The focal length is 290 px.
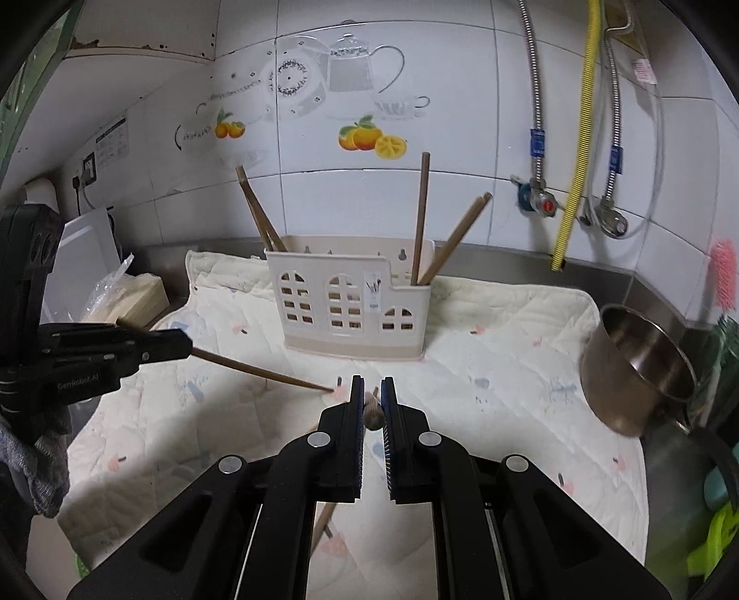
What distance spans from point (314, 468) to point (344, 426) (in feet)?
0.068

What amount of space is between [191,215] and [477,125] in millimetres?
532

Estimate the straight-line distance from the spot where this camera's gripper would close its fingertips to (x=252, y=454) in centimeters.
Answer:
19.4

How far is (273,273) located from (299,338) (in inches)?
3.78

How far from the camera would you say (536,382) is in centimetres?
31.3

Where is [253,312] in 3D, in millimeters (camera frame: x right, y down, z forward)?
(-195, -3, 456)

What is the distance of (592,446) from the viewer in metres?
0.218

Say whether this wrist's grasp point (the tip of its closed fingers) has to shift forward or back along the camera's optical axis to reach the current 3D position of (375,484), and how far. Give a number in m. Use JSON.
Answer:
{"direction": "forward", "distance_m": 0.092}

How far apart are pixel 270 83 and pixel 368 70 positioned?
0.508 ft

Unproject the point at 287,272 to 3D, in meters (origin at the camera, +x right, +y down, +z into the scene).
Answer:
(-0.093, -0.048, 0.317)

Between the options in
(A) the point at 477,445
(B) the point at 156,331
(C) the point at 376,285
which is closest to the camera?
(B) the point at 156,331

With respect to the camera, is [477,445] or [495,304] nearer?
[477,445]

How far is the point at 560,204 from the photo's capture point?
34.7 centimetres

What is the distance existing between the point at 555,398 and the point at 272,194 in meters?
0.514

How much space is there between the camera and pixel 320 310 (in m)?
0.338

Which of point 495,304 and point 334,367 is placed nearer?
point 334,367

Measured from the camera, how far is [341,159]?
1.242 feet

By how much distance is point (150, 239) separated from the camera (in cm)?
51.0

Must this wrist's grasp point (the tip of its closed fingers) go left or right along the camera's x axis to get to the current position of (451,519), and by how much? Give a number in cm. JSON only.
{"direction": "right", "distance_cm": 1.7}

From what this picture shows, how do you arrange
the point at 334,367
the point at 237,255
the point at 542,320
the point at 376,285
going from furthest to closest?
the point at 237,255, the point at 542,320, the point at 334,367, the point at 376,285

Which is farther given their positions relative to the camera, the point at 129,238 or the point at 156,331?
the point at 129,238

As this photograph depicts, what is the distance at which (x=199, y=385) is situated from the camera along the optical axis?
31.7 cm

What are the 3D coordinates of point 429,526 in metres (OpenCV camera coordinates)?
(0.050, 0.176, 0.183)

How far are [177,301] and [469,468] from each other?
647 mm

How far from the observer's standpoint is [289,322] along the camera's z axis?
0.363m

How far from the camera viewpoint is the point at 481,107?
0.980 feet

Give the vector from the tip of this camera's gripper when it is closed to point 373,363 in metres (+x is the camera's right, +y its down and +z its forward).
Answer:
(0.005, 0.027, 0.230)
